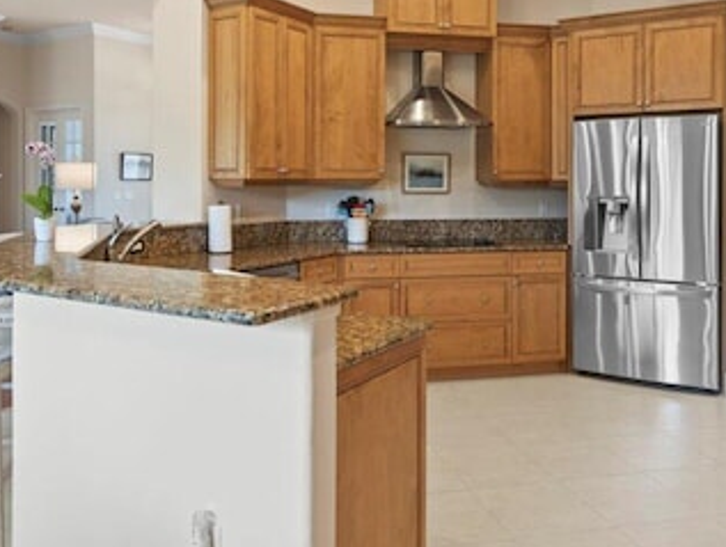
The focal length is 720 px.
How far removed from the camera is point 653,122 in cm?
443

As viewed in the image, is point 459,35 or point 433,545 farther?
point 459,35

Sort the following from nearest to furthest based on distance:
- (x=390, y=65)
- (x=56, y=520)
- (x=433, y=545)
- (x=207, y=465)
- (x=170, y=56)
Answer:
1. (x=207, y=465)
2. (x=56, y=520)
3. (x=433, y=545)
4. (x=170, y=56)
5. (x=390, y=65)

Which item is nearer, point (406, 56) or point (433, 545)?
point (433, 545)

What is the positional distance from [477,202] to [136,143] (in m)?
5.93

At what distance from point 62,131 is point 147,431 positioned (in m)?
8.96

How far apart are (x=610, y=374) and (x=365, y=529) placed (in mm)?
3278

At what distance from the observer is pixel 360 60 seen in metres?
4.71

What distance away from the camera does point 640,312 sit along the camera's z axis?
15.4 ft

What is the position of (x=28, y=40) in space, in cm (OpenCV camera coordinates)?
(-473, -331, 974)

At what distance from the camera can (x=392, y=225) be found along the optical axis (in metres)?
5.30

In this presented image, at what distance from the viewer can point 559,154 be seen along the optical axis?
16.5 feet

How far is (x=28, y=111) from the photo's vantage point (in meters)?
9.96

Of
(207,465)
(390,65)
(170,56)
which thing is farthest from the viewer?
(390,65)

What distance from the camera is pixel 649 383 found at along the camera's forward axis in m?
4.75

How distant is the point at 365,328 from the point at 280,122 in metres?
2.58

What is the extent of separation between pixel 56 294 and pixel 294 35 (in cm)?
307

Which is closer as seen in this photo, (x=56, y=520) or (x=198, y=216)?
(x=56, y=520)

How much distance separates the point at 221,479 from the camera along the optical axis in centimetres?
179

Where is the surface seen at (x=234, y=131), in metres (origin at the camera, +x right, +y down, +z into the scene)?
(-0.76, -0.85, 4.18)

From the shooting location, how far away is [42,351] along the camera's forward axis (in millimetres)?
2099

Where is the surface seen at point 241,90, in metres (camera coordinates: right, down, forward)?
(-0.71, -1.08, 4.12)

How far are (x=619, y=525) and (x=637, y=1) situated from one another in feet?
12.7
